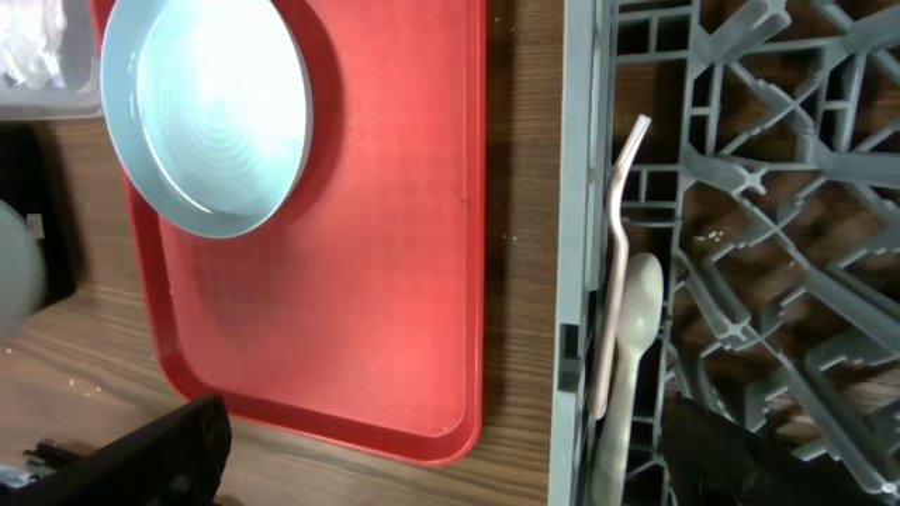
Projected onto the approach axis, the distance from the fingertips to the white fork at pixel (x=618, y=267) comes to 0.122 metres.
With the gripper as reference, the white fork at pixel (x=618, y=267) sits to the right.
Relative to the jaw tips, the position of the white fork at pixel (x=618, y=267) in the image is higher.
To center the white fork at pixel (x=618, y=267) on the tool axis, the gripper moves 0.081 metres to the right and 0.025 metres down.
